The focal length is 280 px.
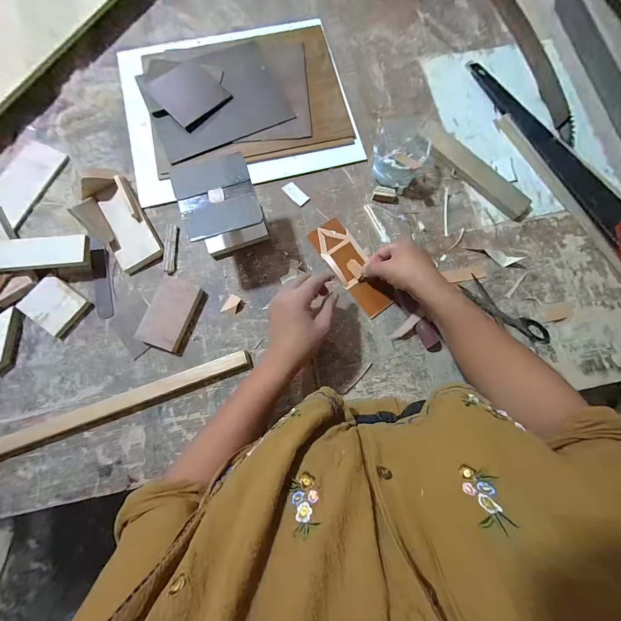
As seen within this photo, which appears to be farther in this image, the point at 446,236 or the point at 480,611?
the point at 446,236

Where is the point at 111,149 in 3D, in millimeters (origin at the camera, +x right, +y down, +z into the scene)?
(-352, -285, 489)

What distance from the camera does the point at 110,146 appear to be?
0.49 m

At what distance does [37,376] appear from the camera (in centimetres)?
41.5

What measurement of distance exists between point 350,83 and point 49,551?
6.152ft

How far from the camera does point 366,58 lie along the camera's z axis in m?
0.55

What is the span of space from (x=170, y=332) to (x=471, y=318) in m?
0.41

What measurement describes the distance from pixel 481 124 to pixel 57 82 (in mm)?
790

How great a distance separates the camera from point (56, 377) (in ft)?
1.36

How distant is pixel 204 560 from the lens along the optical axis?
0.542ft

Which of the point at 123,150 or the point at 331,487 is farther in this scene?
the point at 123,150

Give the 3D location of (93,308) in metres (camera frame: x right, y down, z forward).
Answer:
(-0.343, -0.003, 0.437)

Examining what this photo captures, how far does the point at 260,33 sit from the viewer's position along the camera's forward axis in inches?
21.10

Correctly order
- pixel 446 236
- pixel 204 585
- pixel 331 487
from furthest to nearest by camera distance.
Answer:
pixel 446 236, pixel 331 487, pixel 204 585

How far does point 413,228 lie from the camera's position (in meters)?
0.47

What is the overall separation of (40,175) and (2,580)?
1.52 metres

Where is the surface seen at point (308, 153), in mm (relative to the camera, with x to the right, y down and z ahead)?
(-4, -281, 494)

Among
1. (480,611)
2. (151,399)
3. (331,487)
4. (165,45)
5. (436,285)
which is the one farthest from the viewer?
(165,45)

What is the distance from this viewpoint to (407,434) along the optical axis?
0.26 metres

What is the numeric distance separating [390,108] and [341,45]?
0.566 ft

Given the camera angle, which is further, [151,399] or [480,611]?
[151,399]

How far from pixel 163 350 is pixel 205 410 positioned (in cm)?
11.1

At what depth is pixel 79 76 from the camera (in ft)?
1.69
